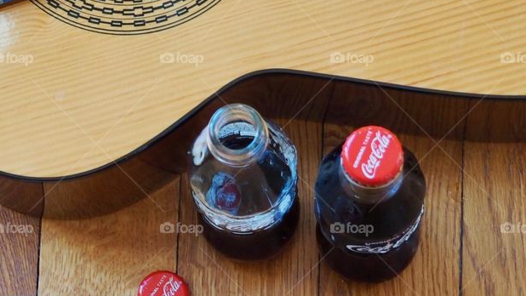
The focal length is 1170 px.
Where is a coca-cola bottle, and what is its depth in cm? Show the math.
Location: (369, 206)
Edges: (366, 281), (373, 126)
Size in pixels = sqrt((373 - 366)**2 + (281 - 126)**2) = 155 px
True size ~ 8.3 cm
Distance from the camera = focal length * true size / size in pixels = 1170 * 8.3 / 155 = 62.7 cm
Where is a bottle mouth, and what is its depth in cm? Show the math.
Location: (237, 134)
Edges: (219, 109), (256, 158)
Size in pixels = sqrt((256 - 219)**2 + (158 - 109)**2) = 61 px
True size ~ 3.2 cm
Distance from the camera = focal length * true size / size in pixels = 1170 * 3.2 / 61 = 61.4 cm
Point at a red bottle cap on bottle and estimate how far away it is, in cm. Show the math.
Location: (372, 156)
Edges: (341, 149), (403, 163)
Size in pixels = sqrt((403 - 341)**2 + (163 - 149)**2) = 64 px
True size ~ 3.0 cm
Distance from the camera = focal length * true size / size in pixels = 1170 * 3.0 / 64 = 54.8 cm
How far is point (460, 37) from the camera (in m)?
0.629
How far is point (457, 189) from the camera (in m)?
0.723
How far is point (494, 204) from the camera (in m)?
0.722
